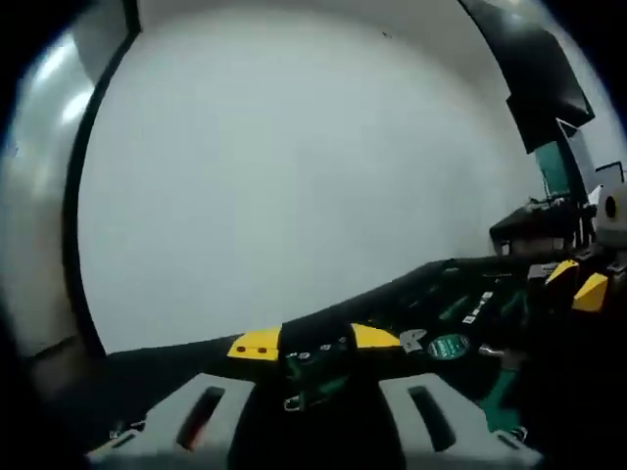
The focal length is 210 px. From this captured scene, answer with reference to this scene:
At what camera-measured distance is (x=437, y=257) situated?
746mm

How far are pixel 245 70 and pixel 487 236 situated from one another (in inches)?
57.87

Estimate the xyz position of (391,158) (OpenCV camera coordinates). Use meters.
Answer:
(0.280, -0.289, 0.713)

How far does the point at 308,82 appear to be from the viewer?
2.092 ft

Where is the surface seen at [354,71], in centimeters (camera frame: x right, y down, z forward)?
(17.0, -75.2, 73.1)

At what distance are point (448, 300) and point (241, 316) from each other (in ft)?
1.561

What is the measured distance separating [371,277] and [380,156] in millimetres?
432

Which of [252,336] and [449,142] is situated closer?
[252,336]

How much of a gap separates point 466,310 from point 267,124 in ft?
2.224

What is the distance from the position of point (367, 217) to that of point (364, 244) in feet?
0.281

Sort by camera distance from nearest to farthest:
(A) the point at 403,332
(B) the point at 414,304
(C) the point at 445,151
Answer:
(A) the point at 403,332 < (B) the point at 414,304 < (C) the point at 445,151

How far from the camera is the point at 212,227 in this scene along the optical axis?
48.2cm

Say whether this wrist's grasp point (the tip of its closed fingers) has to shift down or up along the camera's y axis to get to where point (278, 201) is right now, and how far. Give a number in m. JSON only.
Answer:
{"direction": "up", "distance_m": 0.141}

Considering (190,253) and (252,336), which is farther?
(190,253)

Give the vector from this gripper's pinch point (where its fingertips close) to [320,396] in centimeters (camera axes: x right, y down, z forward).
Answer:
(0.6, 11.2, 3.7)

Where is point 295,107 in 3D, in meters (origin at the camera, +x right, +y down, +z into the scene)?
(-0.074, -0.431, 0.605)

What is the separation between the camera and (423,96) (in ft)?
2.849

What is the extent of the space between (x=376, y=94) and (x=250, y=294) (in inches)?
36.71

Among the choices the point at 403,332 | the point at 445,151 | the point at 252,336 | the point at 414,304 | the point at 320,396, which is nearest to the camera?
the point at 252,336

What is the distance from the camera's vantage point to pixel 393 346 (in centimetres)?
7.7

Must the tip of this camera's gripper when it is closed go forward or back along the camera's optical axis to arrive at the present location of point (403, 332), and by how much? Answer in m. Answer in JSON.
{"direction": "forward", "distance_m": 0.129}

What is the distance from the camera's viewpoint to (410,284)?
47.9cm

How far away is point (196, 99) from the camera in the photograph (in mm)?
488

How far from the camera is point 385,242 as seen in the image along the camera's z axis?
660mm

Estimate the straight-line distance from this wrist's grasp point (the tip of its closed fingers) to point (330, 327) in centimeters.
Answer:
25.1

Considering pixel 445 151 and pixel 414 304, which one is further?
pixel 445 151

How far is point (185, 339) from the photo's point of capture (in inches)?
16.32
